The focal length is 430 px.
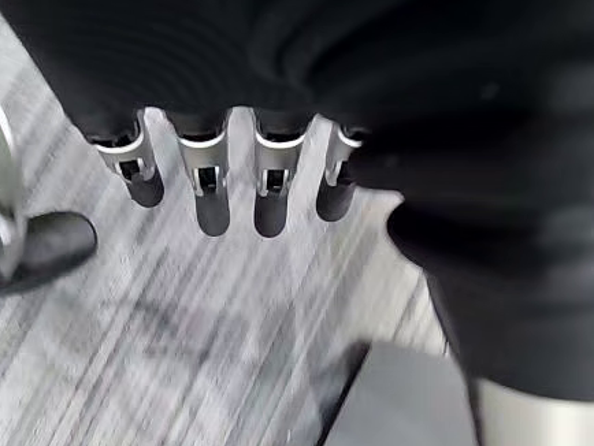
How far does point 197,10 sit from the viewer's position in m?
0.063

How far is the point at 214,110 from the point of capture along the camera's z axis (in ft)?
0.295

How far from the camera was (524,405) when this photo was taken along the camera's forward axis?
2.76 inches

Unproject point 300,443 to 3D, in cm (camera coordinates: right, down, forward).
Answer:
(0.5, 28.3, 52.2)

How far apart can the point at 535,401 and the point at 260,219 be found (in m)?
0.121

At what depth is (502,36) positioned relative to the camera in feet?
0.165

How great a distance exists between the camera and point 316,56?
0.065m

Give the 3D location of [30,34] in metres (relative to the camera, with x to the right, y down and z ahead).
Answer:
(-0.045, -0.032, 0.073)

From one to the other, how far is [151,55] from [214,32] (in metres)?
0.014

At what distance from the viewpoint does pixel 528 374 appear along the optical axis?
67mm

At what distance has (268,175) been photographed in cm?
15.5

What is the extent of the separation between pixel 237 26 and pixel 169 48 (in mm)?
14

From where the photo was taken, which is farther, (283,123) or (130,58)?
(283,123)

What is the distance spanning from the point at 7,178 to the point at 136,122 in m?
0.114

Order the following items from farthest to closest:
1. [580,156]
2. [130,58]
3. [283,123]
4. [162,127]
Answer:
[162,127] > [283,123] > [130,58] > [580,156]

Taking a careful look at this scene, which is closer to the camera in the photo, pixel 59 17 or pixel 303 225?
pixel 59 17

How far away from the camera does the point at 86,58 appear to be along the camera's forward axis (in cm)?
7.7

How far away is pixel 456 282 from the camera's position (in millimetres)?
67

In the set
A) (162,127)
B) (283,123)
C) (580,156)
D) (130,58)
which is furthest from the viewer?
(162,127)

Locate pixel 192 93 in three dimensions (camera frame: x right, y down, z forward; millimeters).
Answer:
(-20, -24, 84)

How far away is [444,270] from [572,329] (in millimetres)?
18

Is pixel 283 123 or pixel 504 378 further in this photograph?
pixel 283 123

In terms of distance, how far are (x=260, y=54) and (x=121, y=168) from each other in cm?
8.8
